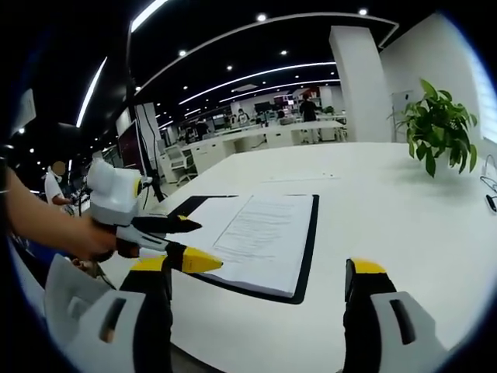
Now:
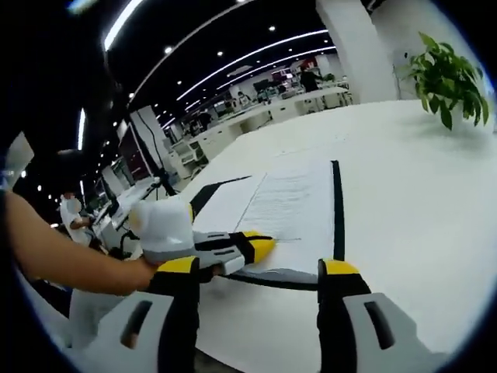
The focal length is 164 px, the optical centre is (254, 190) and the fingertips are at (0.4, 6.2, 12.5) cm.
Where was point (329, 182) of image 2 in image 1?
[307, 214]
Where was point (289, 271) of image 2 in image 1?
[259, 284]
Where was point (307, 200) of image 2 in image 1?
[284, 226]
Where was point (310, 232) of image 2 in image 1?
[282, 255]
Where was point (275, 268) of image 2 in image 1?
[246, 280]
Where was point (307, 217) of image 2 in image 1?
[282, 242]
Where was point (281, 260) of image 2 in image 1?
[252, 274]
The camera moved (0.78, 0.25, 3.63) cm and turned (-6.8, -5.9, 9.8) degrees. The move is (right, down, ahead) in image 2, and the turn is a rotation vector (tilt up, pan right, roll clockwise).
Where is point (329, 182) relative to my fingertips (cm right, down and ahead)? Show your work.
Same point in image 1: (307, 214)
Lens distortion: small
With the camera's turn undone = (307, 214) rotated by (6.8, 5.9, -9.8) degrees = (328, 184)
Shift in y = 184 - 182 = 2 px, too small to triangulate
Depth: about 31.1 cm
Right of the camera: about 15.3 cm
Down from the camera: about -1.7 cm
Offset = (right, down, depth) - fingertips = (15.3, -1.7, 31.1) - (0.4, 6.2, 12.5) = (14.9, -7.9, 18.6) cm
Between the fingers? no
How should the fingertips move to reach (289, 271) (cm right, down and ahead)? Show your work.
Same point in image 1: (259, 284)
Lens distortion: too large to triangulate
Depth: about 19.3 cm
Right of the camera: about 4.5 cm
Down from the camera: about 10.5 cm
Offset = (right, down, depth) - fingertips = (4.5, 10.5, 19.3) - (0.4, 6.2, 12.5) = (4.1, 4.3, 6.8) cm
Between the fingers? no
